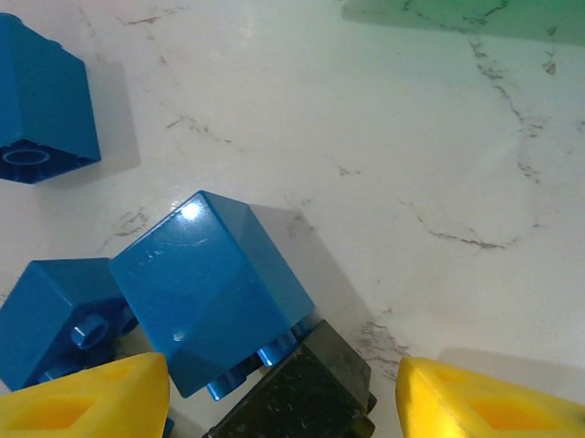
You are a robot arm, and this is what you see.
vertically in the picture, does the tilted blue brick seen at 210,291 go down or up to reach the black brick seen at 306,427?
down
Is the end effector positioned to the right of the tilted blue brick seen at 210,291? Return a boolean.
true
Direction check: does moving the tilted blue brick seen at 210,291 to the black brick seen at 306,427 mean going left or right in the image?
right
